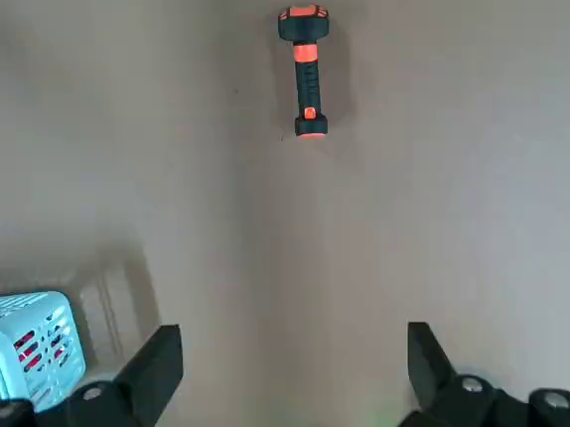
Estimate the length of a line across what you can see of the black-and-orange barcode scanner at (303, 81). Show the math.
Real size ≈ 17.0 cm
Endpoints: (303, 7), (303, 136)
Apparent size = 136 − 7 = 129 px
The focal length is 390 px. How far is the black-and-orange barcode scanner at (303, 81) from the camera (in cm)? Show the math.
Distance = focal length × real size / apparent size = 390 × 17.0 / 129 = 51.4 cm
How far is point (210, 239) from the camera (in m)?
0.647
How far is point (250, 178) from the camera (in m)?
0.625
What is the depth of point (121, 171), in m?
0.625
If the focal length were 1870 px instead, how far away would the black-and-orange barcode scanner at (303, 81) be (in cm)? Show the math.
Distance = focal length × real size / apparent size = 1870 × 17.0 / 129 = 246.4 cm
